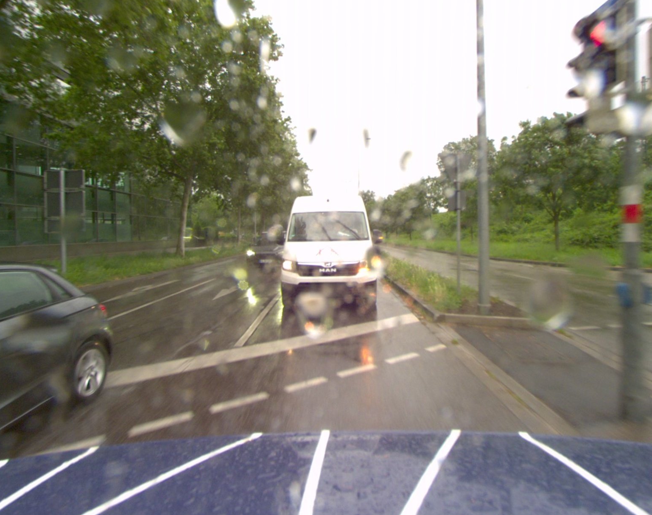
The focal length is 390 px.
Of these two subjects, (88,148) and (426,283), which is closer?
(426,283)

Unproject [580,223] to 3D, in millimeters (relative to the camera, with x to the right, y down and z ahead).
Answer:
(20025, -2685, 30165)

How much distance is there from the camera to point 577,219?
3193 cm

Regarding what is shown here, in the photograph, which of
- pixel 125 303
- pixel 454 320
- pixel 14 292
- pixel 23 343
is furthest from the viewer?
pixel 125 303

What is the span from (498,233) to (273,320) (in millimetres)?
38938

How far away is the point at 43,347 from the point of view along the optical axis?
10.2ft

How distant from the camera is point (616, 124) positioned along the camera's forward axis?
309cm

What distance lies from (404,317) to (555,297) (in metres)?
5.06

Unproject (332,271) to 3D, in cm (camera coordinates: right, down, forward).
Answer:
(14, 26, 726)

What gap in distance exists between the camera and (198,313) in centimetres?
853

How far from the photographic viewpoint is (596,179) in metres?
22.5

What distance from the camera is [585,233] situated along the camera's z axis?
1037 inches

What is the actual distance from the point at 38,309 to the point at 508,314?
711cm

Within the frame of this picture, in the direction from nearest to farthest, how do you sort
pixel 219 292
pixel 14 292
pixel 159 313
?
pixel 14 292, pixel 159 313, pixel 219 292

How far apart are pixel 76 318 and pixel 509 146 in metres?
26.3

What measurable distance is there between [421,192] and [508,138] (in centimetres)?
2805

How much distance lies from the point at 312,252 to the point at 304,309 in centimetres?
123

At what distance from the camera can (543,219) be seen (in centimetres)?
3809

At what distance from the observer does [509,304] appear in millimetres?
9033

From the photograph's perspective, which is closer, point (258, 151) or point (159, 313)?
point (159, 313)

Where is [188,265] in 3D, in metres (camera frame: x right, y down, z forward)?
(-7.24, 0.40, 20.34)

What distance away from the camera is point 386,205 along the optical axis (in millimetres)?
69484

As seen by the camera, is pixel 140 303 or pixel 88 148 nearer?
pixel 140 303
